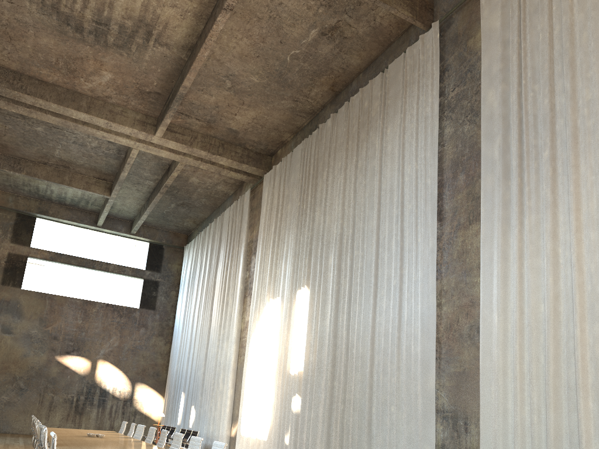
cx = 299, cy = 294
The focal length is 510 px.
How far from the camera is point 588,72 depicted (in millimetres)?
6455

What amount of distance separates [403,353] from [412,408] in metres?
0.93

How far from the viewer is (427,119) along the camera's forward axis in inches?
363

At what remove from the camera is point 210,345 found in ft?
58.1

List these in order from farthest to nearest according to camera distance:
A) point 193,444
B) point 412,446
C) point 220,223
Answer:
point 220,223, point 412,446, point 193,444

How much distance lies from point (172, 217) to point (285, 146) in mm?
8389

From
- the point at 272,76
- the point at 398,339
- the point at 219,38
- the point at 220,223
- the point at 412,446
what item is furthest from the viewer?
the point at 220,223

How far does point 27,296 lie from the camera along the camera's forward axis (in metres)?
20.8

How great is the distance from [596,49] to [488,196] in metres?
2.18

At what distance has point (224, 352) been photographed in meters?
16.2

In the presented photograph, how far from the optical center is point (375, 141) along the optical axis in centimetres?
1060

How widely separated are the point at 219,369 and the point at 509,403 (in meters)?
11.1

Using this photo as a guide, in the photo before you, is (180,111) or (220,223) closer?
(180,111)

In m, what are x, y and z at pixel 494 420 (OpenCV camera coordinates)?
(2.55, 1.65, 6.71)

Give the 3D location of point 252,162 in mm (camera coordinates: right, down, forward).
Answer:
(-1436, -4071, 15877)

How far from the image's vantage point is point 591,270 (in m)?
5.93

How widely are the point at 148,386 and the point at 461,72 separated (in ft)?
59.9

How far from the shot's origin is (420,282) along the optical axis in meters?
8.51

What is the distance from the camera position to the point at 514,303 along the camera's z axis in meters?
6.72

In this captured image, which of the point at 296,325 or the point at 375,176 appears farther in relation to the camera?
the point at 296,325

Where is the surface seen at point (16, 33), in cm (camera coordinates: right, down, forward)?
(-642, -592, 1165)

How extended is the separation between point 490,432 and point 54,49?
12422 millimetres

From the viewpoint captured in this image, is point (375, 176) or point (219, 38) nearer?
point (375, 176)
